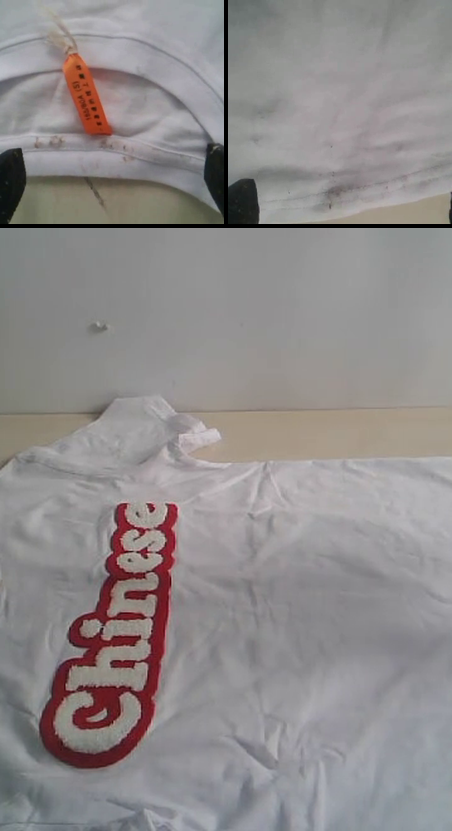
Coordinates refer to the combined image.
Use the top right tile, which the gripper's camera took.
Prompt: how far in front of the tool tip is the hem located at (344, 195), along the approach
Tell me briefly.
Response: Roughly 5.9 cm ahead of the tips.

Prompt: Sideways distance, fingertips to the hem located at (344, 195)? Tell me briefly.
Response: For the hem located at (344, 195): 0.5 cm to the left.

